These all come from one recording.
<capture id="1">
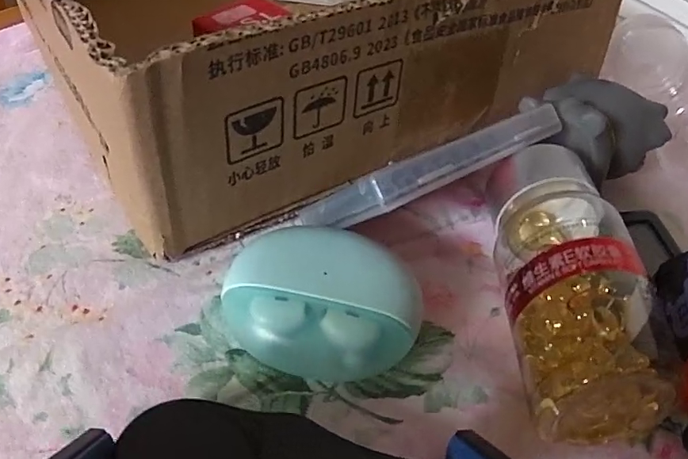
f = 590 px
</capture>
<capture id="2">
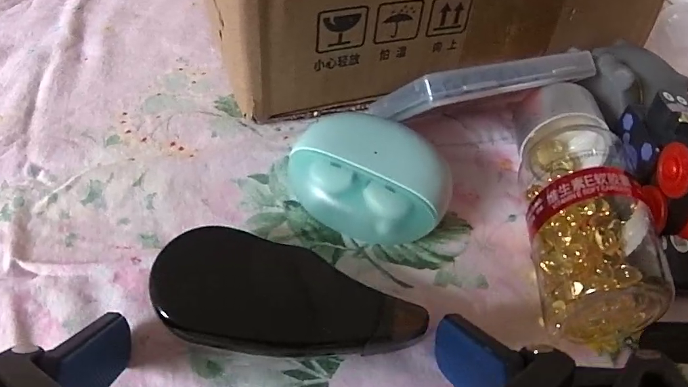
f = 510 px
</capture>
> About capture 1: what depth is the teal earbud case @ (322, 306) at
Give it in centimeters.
The teal earbud case @ (322, 306) is at a depth of 16.4 centimetres.
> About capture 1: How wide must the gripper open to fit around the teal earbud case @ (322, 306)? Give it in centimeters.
Measured across, the teal earbud case @ (322, 306) comes to 5.8 centimetres.
